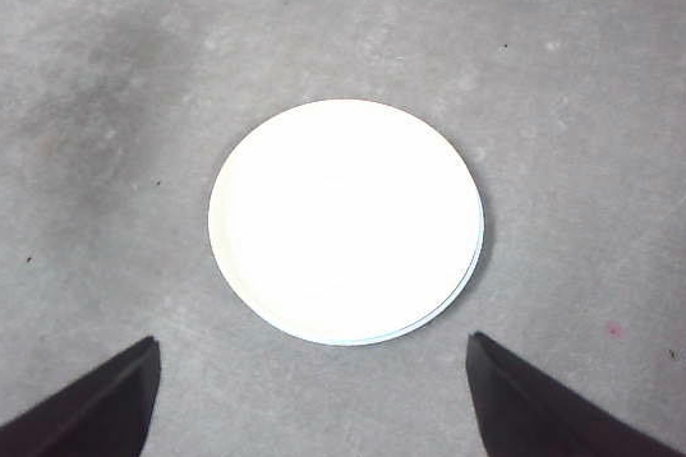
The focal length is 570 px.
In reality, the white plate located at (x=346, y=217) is 204 mm wide.
